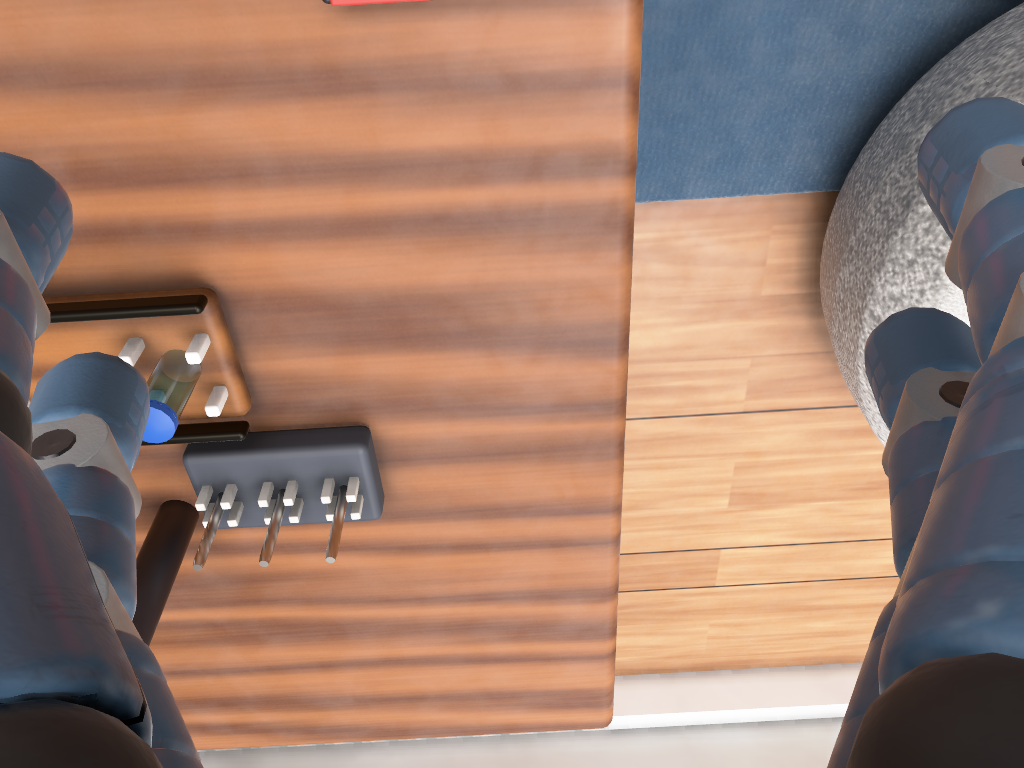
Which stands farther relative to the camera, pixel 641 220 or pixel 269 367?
pixel 641 220

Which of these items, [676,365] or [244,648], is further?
[676,365]

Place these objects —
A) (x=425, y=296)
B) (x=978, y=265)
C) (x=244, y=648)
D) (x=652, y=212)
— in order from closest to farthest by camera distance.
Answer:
(x=978, y=265), (x=425, y=296), (x=244, y=648), (x=652, y=212)

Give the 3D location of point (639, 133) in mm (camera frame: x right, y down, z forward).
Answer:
(187, -368, 1164)

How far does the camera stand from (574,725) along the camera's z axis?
75.4cm

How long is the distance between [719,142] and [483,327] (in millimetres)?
834

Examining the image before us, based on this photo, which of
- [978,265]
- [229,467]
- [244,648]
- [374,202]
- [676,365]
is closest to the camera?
[978,265]

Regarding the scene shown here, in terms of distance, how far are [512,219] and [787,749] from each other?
1.90 m

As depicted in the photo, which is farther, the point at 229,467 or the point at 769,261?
the point at 769,261

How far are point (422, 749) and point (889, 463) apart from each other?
2076mm

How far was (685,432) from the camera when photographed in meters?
1.54

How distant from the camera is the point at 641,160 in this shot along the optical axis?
46.80 inches

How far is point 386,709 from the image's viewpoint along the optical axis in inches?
28.67

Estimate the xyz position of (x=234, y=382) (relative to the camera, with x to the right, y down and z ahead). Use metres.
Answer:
(-0.168, -0.001, 0.479)

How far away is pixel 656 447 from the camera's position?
1564mm

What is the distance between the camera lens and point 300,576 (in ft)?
2.01

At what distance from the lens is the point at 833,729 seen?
1956 millimetres

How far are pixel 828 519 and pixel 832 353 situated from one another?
44.8 cm

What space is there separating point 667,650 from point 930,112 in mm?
1402

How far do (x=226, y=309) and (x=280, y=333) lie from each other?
0.03 meters

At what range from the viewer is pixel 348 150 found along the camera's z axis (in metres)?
0.41

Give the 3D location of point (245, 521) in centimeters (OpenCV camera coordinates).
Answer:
(-18.1, 9.3, 53.7)

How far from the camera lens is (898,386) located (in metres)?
0.13
